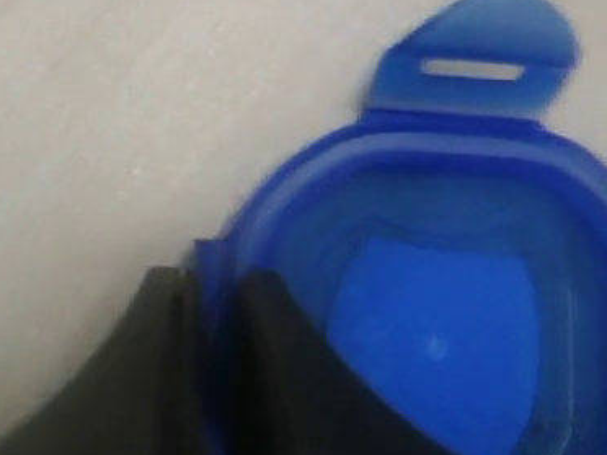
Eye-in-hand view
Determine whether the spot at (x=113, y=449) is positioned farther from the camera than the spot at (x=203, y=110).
no
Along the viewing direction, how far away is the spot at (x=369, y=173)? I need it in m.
0.143 m
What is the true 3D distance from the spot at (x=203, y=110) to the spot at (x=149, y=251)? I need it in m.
0.027 m
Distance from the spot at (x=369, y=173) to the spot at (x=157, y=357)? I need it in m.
0.066 m
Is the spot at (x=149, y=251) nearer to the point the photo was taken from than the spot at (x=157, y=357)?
no
